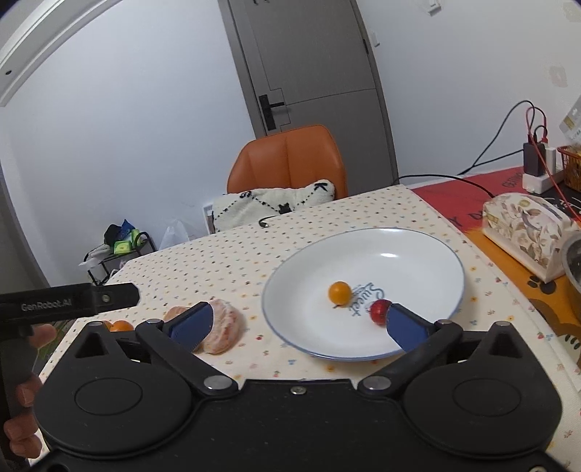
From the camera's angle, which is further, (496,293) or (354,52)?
(354,52)

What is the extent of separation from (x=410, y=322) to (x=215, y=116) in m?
1.766

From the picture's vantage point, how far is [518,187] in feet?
1.380

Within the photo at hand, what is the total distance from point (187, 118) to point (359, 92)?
112.8cm

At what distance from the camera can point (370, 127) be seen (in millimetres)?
1633

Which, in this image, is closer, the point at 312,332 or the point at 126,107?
the point at 312,332

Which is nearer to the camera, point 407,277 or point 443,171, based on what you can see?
point 407,277

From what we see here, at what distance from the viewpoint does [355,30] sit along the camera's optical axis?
4.418ft

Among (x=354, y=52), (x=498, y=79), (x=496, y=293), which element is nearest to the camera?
(x=496, y=293)

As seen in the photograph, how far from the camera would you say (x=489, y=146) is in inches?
29.56

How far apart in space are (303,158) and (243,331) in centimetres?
78.1

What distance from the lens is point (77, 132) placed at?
1442 mm

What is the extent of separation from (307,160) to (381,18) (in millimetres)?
1054

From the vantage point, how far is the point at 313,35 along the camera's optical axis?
135.6cm

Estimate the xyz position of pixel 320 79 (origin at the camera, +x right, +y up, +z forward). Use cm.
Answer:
(13.6, 100.7, 149.0)

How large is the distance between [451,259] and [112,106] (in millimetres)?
2121

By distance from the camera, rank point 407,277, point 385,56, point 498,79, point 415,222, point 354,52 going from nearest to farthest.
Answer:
point 407,277, point 415,222, point 498,79, point 385,56, point 354,52

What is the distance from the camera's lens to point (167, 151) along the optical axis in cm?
161.1

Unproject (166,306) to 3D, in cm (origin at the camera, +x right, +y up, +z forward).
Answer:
(-20.2, -10.1, 37.3)

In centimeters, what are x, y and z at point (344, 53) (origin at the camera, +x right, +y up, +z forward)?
(29.6, 119.3, 141.7)

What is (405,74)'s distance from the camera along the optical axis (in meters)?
1.156

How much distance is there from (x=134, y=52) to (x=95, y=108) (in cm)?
49.8

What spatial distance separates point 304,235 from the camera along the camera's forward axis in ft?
1.532
